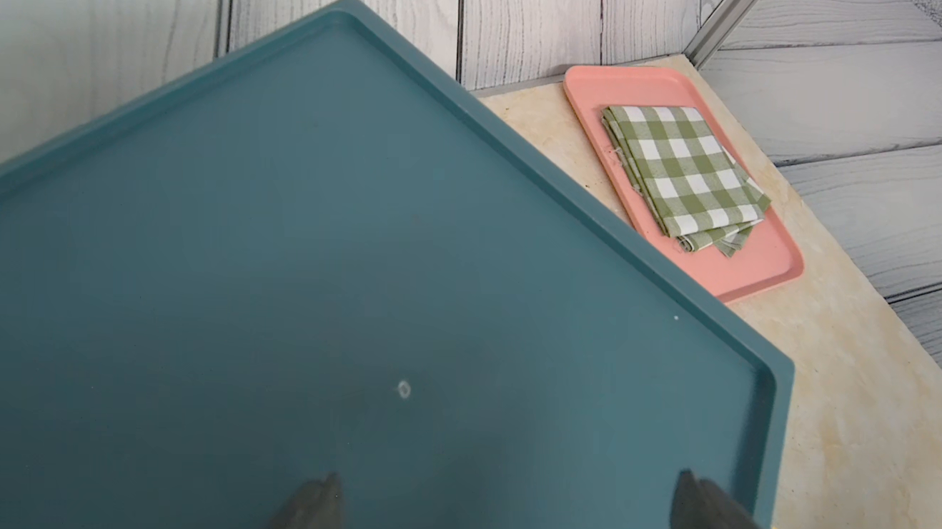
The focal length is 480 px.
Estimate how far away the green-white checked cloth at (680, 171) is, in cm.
51.2
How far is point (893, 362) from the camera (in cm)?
54.5
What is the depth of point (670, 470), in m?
0.138
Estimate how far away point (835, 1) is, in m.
0.603
